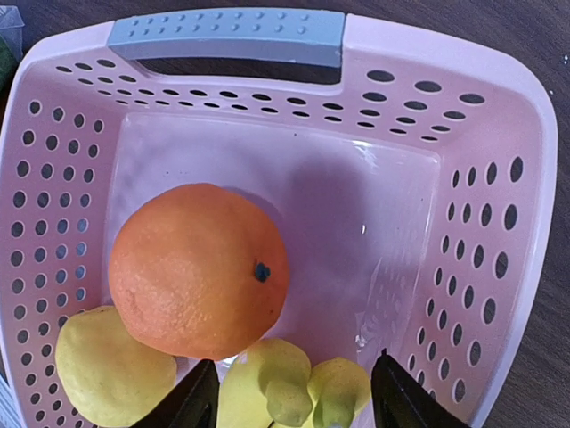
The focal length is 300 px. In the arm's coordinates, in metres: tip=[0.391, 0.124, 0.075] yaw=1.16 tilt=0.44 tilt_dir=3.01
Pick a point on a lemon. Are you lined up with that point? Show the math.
Lemon: pixel (111, 370)
Going straight down, the gripper lands at: (300, 351)
Error right in the picture ≈ -0.091 m
Error up in the picture ≈ -0.020 m
Picture right, in the arm's axes = (cos(yaw), sin(yaw)) = (cos(1.16), sin(1.16)) = (0.399, 0.917)
Picture up, in the arm's axes = (-sin(yaw), cos(yaw)) = (-0.917, 0.399)
Move = error right · picture right + error up · picture up = -0.091 · (0.399, 0.917) + (-0.020) · (-0.917, 0.399) = (-0.018, -0.091) m
Target = tip + move = (0.391, 0.124) + (-0.018, -0.091) = (0.373, 0.033) m
Length of the move = √((-0.018)² + (-0.091)²) = 0.093 m
Lined up (within 0.02 m)? 0.093 ≥ 0.02, so no
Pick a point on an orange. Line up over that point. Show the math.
Orange: pixel (198, 272)
Going straight down, the gripper lands at: (300, 351)
Error right in the picture ≈ -0.030 m
Error up in the picture ≈ 0.036 m
Picture right, in the arm's axes = (cos(yaw), sin(yaw)) = (cos(1.16), sin(1.16)) = (0.399, 0.917)
Picture up, in the arm's axes = (-sin(yaw), cos(yaw)) = (-0.917, 0.399)
Move = error right · picture right + error up · picture up = -0.030 · (0.399, 0.917) + 0.036 · (-0.917, 0.399) = (-0.045, -0.013) m
Target = tip + move = (0.391, 0.124) + (-0.045, -0.013) = (0.346, 0.111) m
Length of the move = √((-0.045)² + (-0.013)²) = 0.047 m
Lined up before the move (within 0.02 m)? 0.047 ≥ 0.02, so no
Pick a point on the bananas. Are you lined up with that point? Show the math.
Bananas: pixel (267, 379)
Going straight down, the gripper lands at: (300, 351)
Error right in the picture ≈ -0.012 m
Error up in the picture ≈ -0.006 m
Picture right, in the arm's axes = (cos(yaw), sin(yaw)) = (cos(1.16), sin(1.16)) = (0.399, 0.917)
Picture up, in the arm's axes = (-sin(yaw), cos(yaw)) = (-0.917, 0.399)
Move = error right · picture right + error up · picture up = -0.012 · (0.399, 0.917) + (-0.006) · (-0.917, 0.399) = (0.001, -0.013) m
Target = tip + move = (0.391, 0.124) + (0.001, -0.013) = (0.392, 0.111) m
Length of the move = √(0.001² + (-0.013)²) = 0.013 m
Lined up (within 0.02 m)? 0.013 < 0.02, so yes
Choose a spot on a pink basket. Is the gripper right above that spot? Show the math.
Pink basket: pixel (485, 223)
Going straight down, the gripper lands at: (300, 351)
Error right in the picture ≈ 0.067 m
Error up in the picture ≈ 0.049 m
Picture right, in the arm's axes = (cos(yaw), sin(yaw)) = (cos(1.16), sin(1.16)) = (0.399, 0.917)
Picture up, in the arm's axes = (-sin(yaw), cos(yaw)) = (-0.917, 0.399)
Move = error right · picture right + error up · picture up = 0.067 · (0.399, 0.917) + 0.049 · (-0.917, 0.399) = (-0.018, 0.081) m
Target = tip + move = (0.391, 0.124) + (-0.018, 0.081) = (0.373, 0.205) m
Length of the move = √((-0.018)² + 0.081²) = 0.083 m
Lined up (within 0.02 m)? 0.083 ≥ 0.02, so no
